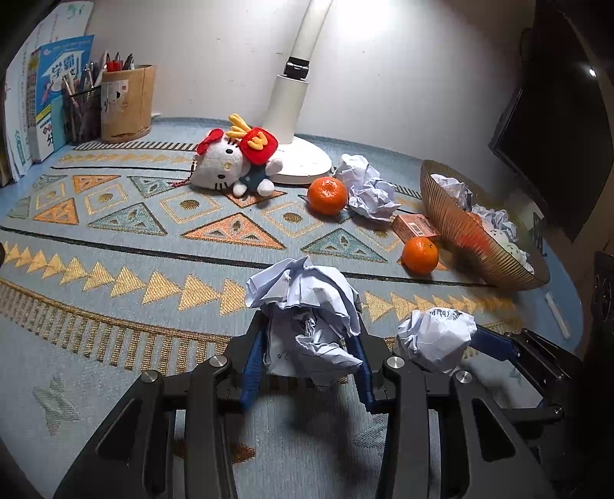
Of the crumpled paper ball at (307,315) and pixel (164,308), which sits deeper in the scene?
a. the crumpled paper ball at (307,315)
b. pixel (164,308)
b
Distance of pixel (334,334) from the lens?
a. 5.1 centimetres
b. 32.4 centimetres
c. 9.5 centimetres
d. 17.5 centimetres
c
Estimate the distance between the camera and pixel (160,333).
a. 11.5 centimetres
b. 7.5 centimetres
a
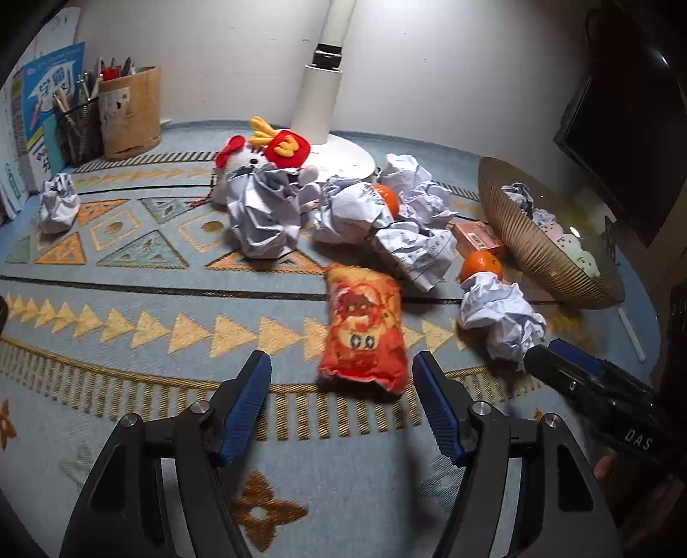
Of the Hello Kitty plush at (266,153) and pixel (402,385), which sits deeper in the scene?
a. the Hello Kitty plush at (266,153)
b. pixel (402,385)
a
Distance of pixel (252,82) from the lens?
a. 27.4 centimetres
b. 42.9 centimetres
a
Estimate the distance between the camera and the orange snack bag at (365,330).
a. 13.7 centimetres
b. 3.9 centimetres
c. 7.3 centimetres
a
